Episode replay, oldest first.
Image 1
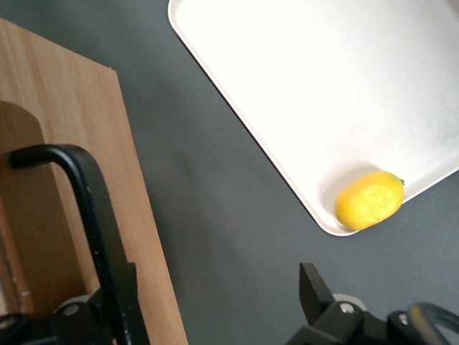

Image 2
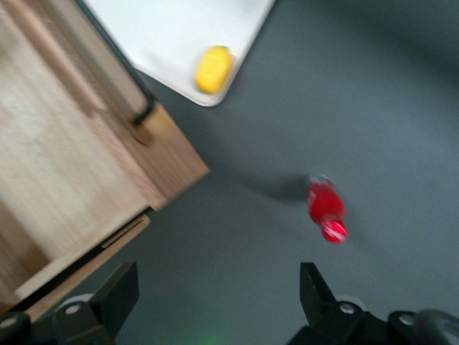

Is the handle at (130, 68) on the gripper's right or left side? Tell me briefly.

Left, I think.

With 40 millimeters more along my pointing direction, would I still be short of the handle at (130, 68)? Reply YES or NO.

YES.

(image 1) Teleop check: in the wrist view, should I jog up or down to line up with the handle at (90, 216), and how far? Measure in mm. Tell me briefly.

Target offset 43 millimeters up.

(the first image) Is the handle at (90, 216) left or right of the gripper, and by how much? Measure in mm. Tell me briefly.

45 millimeters left to line up with the handle at (90, 216).

